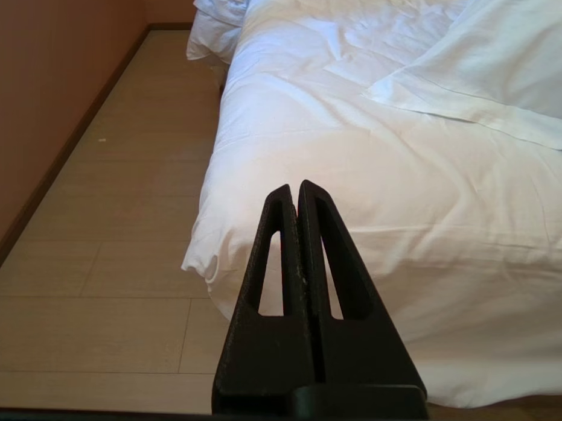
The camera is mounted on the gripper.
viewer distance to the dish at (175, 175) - not in view
real distance the spot at pixel (66, 283) to the spot at pixel (77, 99) - 87 cm
d(the bed at (416, 172), the spot at pixel (6, 318)) - 105 cm
